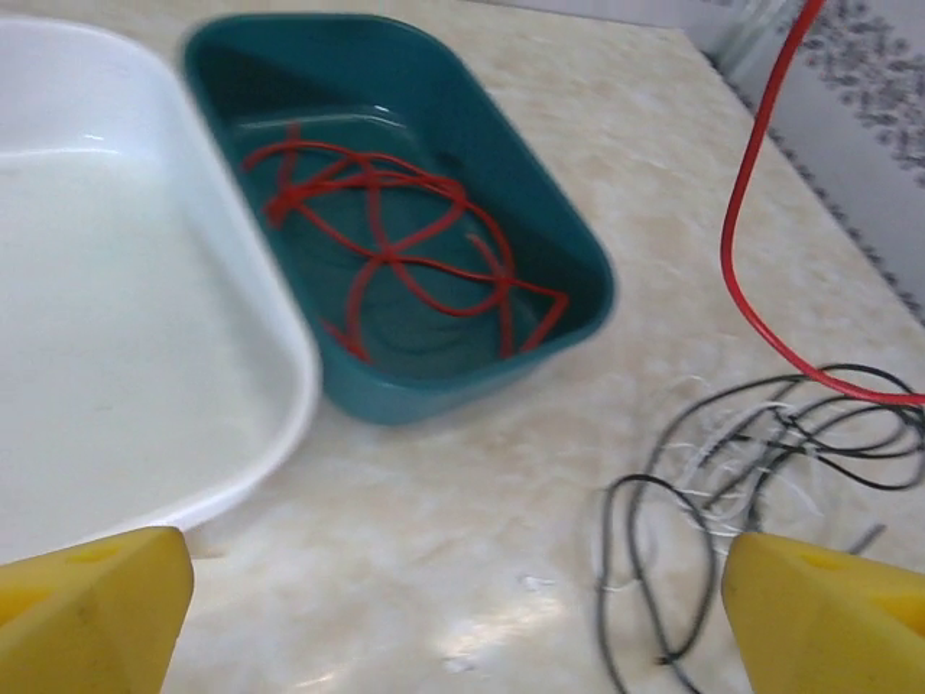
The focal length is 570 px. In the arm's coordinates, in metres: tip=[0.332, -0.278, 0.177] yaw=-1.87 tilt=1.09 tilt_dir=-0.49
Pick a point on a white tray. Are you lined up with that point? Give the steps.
White tray: at (159, 360)
Spot straight below the gripper: (314, 661)
Error right in the picture ≈ -0.087 m
Error up in the picture ≈ 0.116 m
Picture right, in the arm's axes = (cos(yaw), sin(yaw)) = (cos(-1.87), sin(-1.87)) = (-0.295, -0.956)
Picture up, in the arm's axes = (-sin(yaw), cos(yaw)) = (0.956, -0.295)
Move = error right × picture right + error up × picture up = -0.087 × (-0.295, -0.956) + 0.116 × (0.956, -0.295) = (0.137, 0.049) m
New position = tip + move = (0.332, -0.278) + (0.137, 0.049) = (0.469, -0.229) m
Distance to move = √(0.137² + 0.049²) = 0.145 m
Lined up (within 0.02 m)? 0.145 ≥ 0.02, so no
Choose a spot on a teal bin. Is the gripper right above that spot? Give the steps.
Teal bin: at (364, 83)
Spot straight below the gripper: (314, 661)
Error right in the picture ≈ -0.020 m, after correcting for the viewing angle (in raw pixels, the point is right of the landing spot)
Error up in the picture ≈ 0.329 m
Picture right, in the arm's axes = (cos(yaw), sin(yaw)) = (cos(-1.87), sin(-1.87)) = (-0.295, -0.956)
Picture up, in the arm's axes = (-sin(yaw), cos(yaw)) = (0.956, -0.295)
Move = error right × picture right + error up × picture up = -0.020 × (-0.295, -0.956) + 0.329 × (0.956, -0.295) = (0.320, -0.078) m
New position = tip + move = (0.332, -0.278) + (0.320, -0.078) = (0.652, -0.356) m
Distance to move = √(0.320² + (-0.078)²) = 0.329 m
Lined up (within 0.02 m)? 0.329 ≥ 0.02, so no
